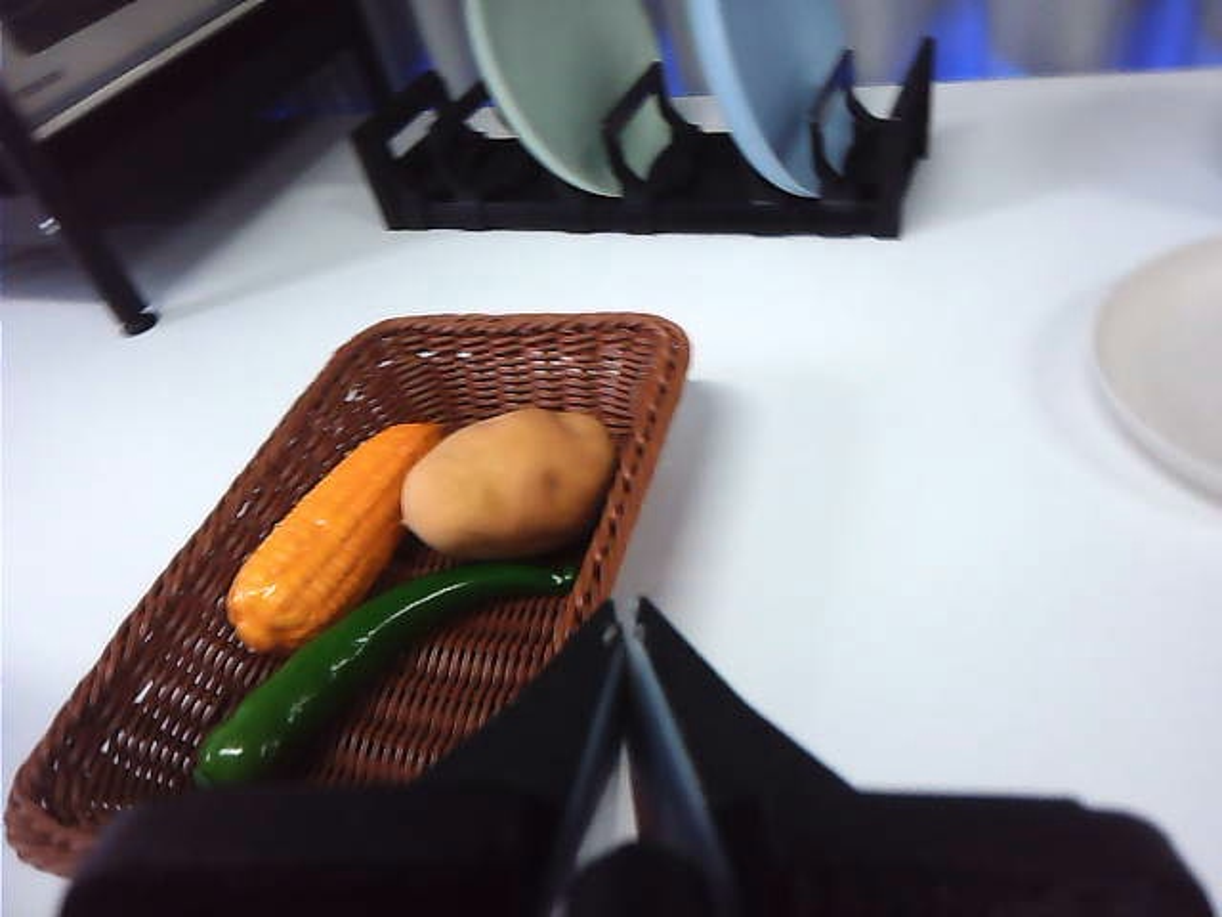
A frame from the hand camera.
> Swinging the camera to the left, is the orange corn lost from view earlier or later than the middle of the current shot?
Later
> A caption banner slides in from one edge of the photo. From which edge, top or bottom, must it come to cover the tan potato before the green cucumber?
Top
